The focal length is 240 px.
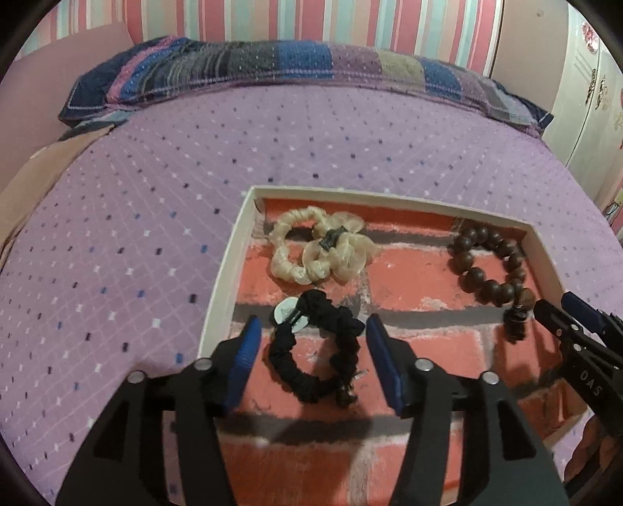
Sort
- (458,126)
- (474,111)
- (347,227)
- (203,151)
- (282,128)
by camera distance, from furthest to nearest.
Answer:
(474,111)
(458,126)
(282,128)
(203,151)
(347,227)

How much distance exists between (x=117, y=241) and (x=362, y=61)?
80.1 centimetres

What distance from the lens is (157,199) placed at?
24.8 centimetres

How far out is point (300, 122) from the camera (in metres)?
0.380

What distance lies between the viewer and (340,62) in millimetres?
567

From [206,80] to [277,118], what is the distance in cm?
43.3

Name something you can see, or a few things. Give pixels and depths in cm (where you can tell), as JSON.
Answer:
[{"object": "black scrunchie", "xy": [315, 350], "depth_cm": 15.2}, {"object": "cream scrunchie", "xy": [315, 245], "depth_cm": 17.7}, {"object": "purple dotted bedspread", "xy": [156, 218], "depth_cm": 22.7}, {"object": "patchwork pillow", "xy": [273, 66], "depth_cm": 56.1}, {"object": "white cupboard", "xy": [588, 97]}, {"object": "brown bead bracelet", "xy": [491, 269]}]

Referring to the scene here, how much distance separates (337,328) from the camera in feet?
0.490

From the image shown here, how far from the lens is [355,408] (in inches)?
5.03

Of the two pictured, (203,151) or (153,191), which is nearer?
(153,191)

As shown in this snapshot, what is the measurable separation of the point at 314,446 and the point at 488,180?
0.431 metres

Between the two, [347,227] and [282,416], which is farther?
[347,227]

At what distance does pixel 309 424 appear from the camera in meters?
0.121

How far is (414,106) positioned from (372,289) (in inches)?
24.05

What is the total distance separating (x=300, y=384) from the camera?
12.8 centimetres

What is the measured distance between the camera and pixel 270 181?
0.266 meters

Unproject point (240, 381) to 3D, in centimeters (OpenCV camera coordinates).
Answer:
(-2.7, 4.8, 7.9)

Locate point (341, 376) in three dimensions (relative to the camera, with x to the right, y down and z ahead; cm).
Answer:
(1.8, 7.3, 13.0)
